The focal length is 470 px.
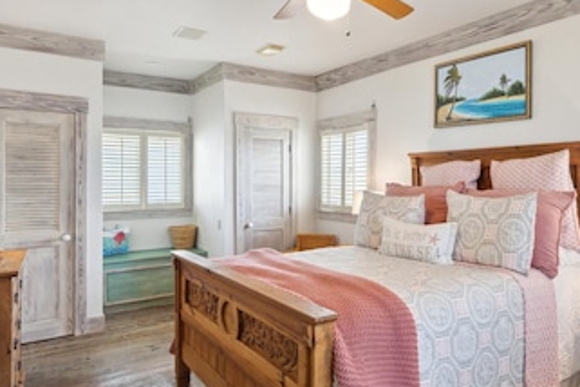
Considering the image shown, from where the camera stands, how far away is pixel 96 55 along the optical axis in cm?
477

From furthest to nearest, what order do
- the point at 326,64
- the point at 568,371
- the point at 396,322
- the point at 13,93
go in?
the point at 326,64, the point at 13,93, the point at 568,371, the point at 396,322

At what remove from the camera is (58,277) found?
4744 millimetres

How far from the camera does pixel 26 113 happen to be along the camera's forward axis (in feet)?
15.0

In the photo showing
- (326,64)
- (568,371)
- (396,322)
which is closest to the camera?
(396,322)

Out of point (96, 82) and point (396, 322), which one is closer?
point (396, 322)

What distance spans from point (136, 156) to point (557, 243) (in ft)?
17.2

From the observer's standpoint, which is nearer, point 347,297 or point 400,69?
point 347,297

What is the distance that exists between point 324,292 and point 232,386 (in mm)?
753

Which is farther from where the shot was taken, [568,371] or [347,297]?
[568,371]

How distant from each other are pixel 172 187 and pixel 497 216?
4.80 m

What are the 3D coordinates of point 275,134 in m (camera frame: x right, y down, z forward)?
(-0.12, -0.72, 5.73)

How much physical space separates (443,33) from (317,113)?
224 centimetres

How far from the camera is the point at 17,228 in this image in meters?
4.59

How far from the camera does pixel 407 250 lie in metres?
3.00

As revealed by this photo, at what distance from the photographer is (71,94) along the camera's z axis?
15.4ft

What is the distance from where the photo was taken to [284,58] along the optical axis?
5.16m

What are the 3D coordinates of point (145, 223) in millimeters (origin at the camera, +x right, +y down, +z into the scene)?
(-1766, 365, 6435)

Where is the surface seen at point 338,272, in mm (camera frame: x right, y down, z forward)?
(295, 436, 2632)

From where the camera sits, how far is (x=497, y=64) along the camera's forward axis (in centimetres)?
351

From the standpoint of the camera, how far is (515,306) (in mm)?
2302

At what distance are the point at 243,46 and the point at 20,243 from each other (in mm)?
2651

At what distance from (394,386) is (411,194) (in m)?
2.10
